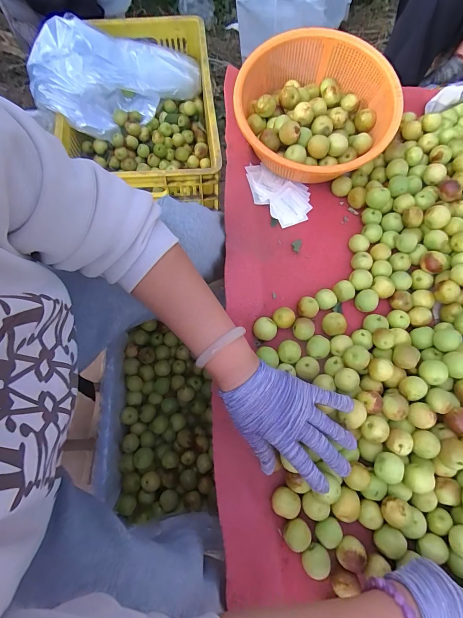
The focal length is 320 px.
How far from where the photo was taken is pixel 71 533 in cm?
34.7

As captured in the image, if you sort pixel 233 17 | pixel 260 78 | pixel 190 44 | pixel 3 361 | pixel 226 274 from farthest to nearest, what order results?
pixel 233 17, pixel 190 44, pixel 260 78, pixel 226 274, pixel 3 361

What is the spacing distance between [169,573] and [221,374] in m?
0.204

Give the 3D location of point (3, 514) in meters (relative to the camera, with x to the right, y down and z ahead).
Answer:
(-0.145, 0.130, 0.206)

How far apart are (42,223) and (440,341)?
50.6 cm

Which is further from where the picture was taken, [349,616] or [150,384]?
[150,384]

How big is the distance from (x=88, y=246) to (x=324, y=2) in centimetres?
111.1

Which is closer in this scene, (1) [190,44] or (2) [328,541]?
(2) [328,541]

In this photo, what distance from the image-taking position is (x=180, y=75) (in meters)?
0.881

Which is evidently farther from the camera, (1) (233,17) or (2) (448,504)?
(1) (233,17)

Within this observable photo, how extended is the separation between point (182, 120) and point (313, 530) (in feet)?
3.048

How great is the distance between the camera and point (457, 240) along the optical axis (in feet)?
1.639

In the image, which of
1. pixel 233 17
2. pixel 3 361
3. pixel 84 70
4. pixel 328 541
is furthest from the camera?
pixel 233 17

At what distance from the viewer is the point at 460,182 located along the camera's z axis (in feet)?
1.794

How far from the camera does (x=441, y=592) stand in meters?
0.311

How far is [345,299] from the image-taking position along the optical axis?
1.655 feet

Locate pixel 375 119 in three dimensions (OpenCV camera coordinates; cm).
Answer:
(25.4, -33.5, 57.3)

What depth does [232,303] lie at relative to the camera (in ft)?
1.558

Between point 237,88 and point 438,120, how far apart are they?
37.5 cm

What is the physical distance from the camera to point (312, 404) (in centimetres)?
39.0

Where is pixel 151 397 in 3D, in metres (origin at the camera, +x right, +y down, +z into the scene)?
(-0.160, 0.175, 0.644)

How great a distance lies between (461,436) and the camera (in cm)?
41.0

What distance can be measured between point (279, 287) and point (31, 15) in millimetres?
1322
